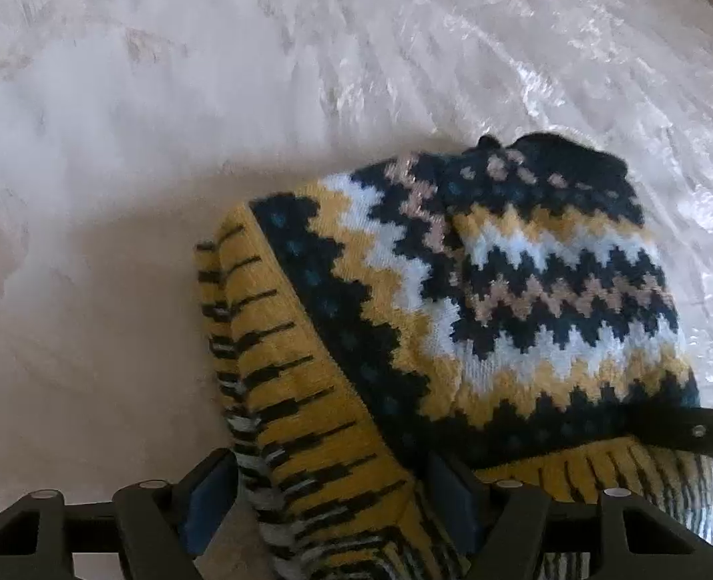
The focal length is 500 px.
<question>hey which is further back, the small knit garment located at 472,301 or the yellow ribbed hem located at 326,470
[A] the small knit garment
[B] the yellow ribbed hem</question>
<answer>A</answer>
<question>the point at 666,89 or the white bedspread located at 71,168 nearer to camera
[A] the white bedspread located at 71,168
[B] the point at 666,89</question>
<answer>A</answer>
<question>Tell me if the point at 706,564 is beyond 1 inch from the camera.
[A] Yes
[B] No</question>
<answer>A</answer>
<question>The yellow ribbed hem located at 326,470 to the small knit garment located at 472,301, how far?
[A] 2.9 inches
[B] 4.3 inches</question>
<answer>A</answer>
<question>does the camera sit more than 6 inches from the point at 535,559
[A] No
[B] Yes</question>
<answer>A</answer>
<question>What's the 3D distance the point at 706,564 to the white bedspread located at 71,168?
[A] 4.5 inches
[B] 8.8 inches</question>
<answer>B</answer>
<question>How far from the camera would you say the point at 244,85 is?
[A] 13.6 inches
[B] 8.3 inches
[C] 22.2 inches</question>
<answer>B</answer>
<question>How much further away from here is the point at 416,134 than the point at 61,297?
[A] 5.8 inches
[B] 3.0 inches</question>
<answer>B</answer>
